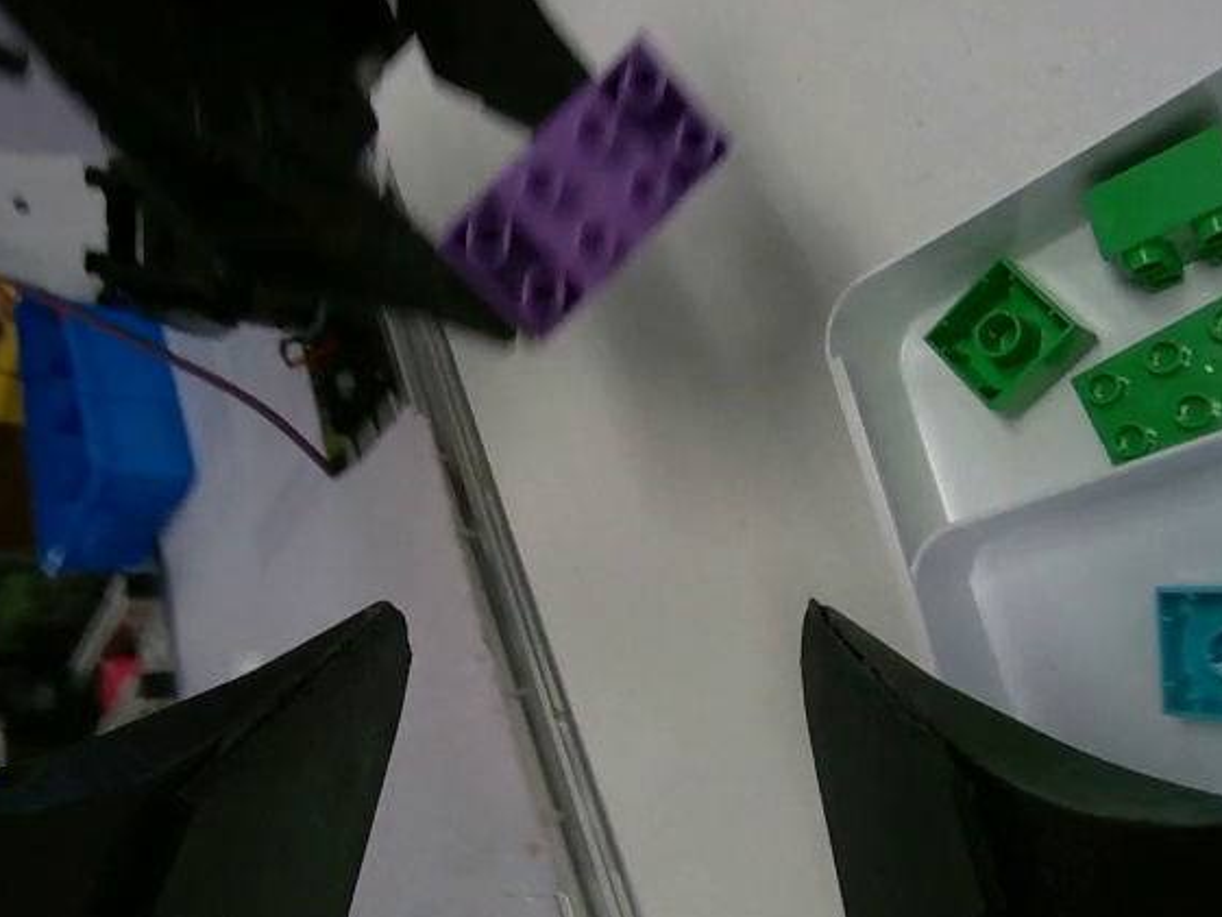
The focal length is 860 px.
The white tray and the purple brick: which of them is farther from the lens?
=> the white tray
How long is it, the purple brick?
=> 6.2cm
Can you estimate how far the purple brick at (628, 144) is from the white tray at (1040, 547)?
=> 16.5cm
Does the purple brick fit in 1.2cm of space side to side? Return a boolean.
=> false
